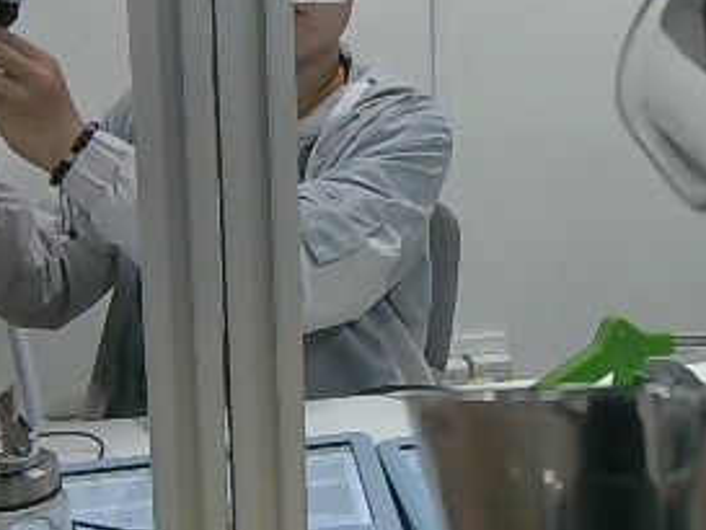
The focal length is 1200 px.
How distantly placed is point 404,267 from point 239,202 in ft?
2.67

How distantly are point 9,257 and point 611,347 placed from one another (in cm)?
62.9

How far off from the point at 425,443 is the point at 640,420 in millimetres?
26

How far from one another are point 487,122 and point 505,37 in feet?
0.59

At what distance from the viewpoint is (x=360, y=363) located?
1.30 m

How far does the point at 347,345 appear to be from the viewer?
4.240 ft

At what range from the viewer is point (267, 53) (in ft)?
1.57

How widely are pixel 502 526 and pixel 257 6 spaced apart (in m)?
0.38

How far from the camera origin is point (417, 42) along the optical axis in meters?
2.46

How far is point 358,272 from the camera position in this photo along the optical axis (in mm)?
1232

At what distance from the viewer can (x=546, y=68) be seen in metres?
2.50

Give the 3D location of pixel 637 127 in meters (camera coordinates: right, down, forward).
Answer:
(0.051, -0.025, 0.214)

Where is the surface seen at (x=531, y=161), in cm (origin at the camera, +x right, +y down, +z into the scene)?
(37.9, -22.1, 253.9)

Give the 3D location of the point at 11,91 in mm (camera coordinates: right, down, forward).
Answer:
(-301, -156, 1125)

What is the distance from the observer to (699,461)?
4.71 inches

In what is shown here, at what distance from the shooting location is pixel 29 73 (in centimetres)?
112.6

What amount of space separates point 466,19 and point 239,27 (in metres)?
2.04

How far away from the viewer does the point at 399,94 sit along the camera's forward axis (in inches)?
53.56
